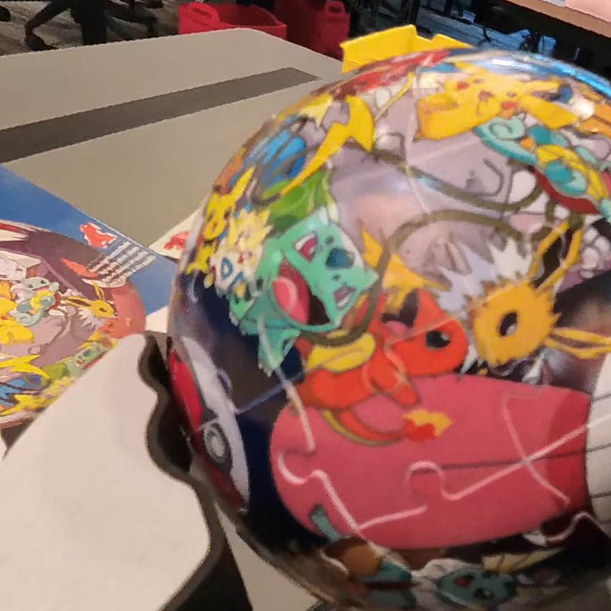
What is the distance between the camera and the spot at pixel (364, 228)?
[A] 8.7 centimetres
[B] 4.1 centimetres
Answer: [A] 8.7 centimetres
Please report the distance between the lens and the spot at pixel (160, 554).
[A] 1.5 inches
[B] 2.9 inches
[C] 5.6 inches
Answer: [B] 2.9 inches
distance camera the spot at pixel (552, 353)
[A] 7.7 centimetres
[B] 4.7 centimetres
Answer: [A] 7.7 centimetres
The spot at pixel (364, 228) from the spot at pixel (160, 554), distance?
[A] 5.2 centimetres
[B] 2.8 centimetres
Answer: [A] 5.2 centimetres
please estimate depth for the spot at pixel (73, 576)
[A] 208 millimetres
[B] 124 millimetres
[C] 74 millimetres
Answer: [C] 74 millimetres
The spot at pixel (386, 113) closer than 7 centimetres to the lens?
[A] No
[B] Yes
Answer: [A] No
